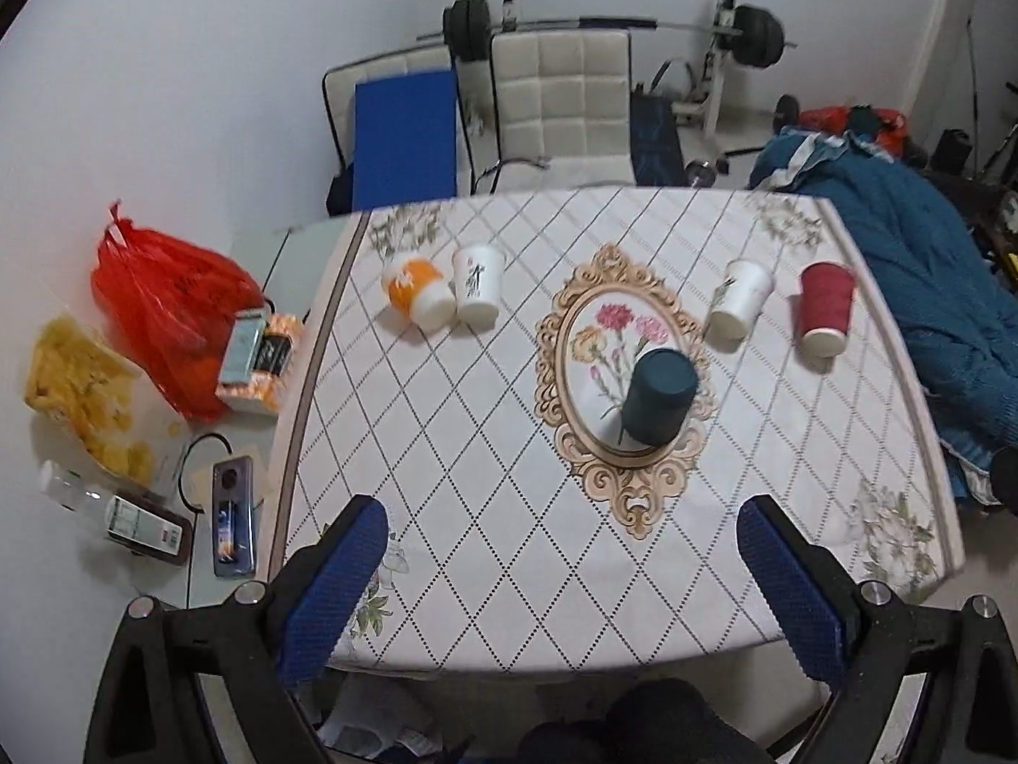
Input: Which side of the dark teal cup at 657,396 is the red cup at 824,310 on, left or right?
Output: right
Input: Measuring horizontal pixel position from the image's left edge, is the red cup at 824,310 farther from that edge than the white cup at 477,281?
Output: yes
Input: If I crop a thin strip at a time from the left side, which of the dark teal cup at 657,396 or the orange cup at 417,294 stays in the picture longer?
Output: the dark teal cup
